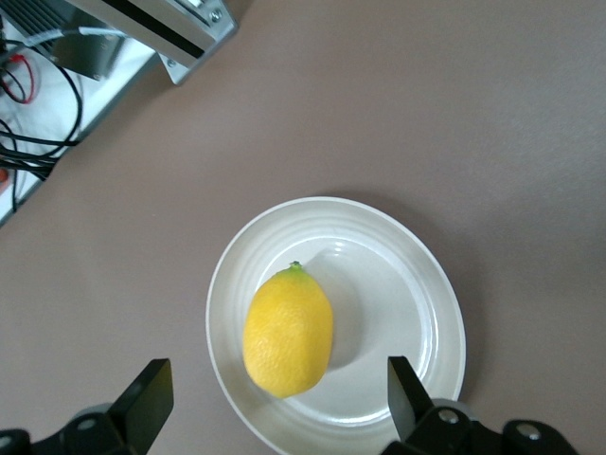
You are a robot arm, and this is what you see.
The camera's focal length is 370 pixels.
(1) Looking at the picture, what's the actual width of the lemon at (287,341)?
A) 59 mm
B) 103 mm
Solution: A)
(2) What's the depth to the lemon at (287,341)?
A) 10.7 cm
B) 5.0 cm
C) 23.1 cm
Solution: C)
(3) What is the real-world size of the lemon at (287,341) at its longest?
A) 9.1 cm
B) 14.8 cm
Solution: A)
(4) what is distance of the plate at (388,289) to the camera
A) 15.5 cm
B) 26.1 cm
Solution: B)
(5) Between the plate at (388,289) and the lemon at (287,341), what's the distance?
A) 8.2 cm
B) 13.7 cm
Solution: A)
